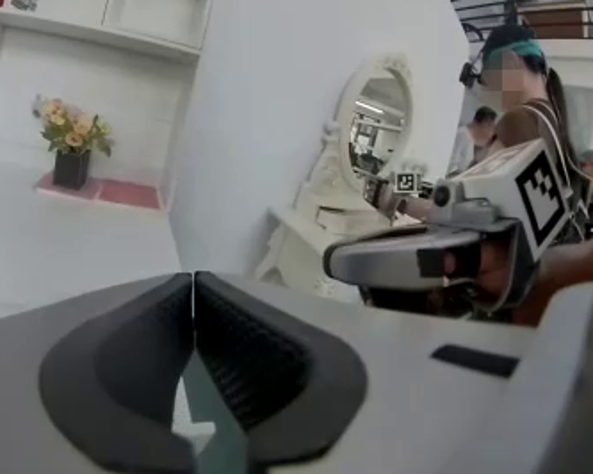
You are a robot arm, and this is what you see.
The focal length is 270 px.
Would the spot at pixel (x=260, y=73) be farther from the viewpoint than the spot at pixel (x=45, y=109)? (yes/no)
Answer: Yes
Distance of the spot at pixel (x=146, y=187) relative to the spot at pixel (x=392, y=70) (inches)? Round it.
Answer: 52 inches
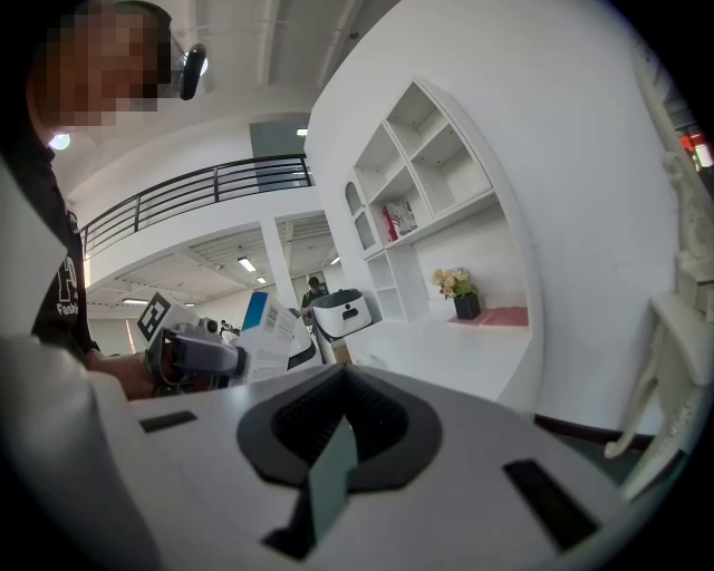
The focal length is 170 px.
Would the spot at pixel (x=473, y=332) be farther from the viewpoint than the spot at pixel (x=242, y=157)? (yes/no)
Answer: No
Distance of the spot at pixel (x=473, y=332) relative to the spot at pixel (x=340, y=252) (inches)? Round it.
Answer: 77 inches
